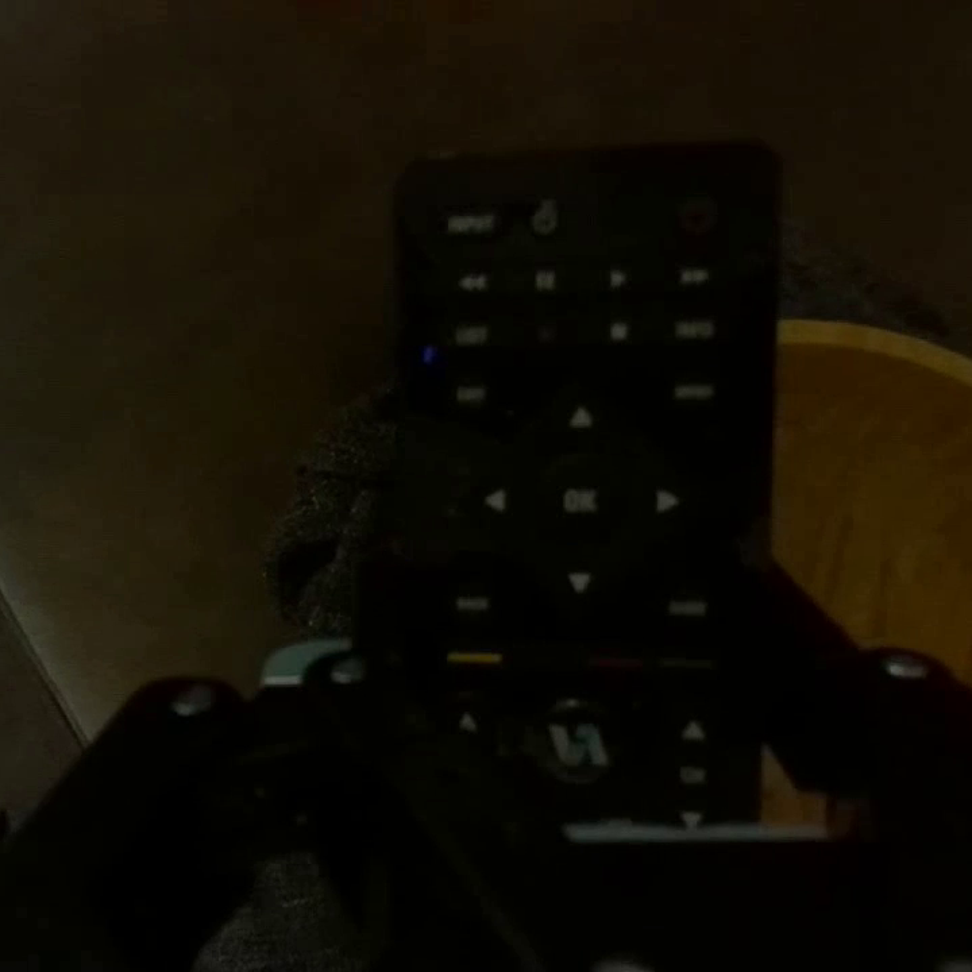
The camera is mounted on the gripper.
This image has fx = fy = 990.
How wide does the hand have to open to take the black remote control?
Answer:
Measured across, the black remote control comes to 57 mm.
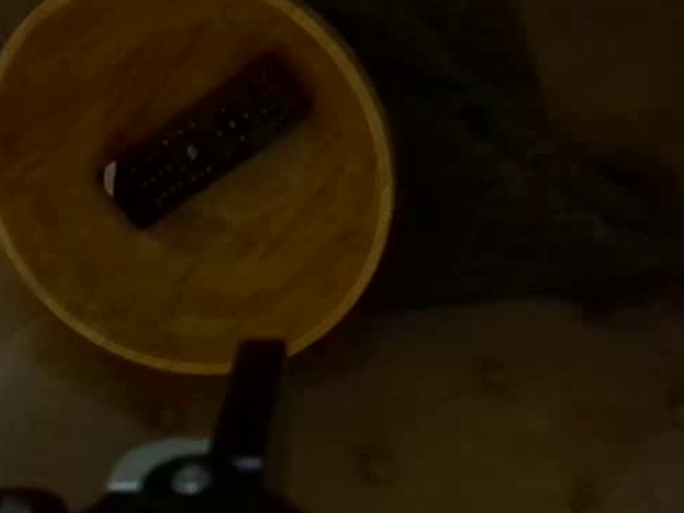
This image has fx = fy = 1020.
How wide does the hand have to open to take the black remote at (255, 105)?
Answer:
Measured across, the black remote at (255, 105) comes to 54 mm.
